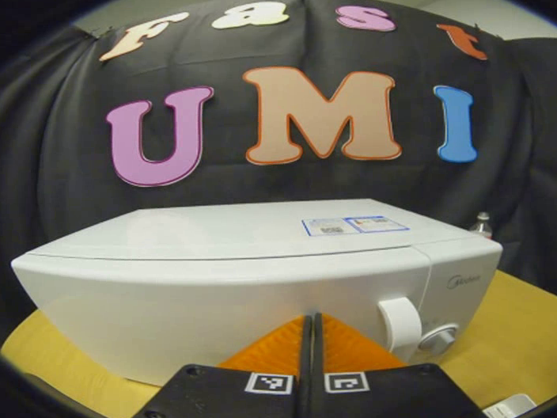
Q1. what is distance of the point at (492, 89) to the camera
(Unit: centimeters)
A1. Estimated at 44.3 cm.

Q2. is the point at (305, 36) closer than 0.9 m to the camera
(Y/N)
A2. Y.

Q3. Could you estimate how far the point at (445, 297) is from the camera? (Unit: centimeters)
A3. Somewhere near 13.9 cm.

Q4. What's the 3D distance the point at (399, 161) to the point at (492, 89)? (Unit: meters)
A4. About 0.430 m apart.

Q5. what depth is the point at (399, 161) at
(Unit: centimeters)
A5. It's roughly 52.1 cm from the lens.

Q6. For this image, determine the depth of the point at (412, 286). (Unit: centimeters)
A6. It's roughly 13.0 cm from the lens.

